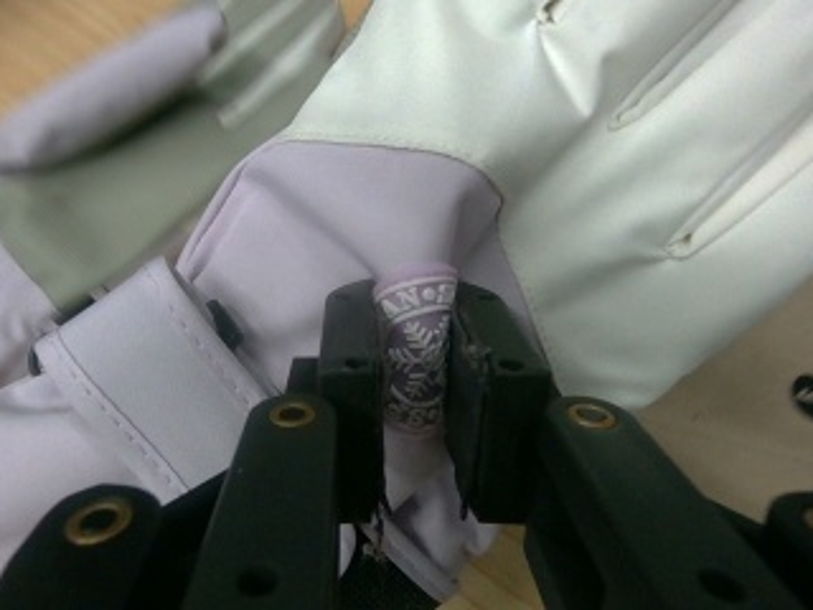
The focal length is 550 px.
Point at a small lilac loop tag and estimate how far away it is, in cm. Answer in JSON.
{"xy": [412, 291], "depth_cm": 9.9}
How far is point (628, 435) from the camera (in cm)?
6.7
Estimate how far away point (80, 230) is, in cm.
24.3
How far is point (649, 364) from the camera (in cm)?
13.3
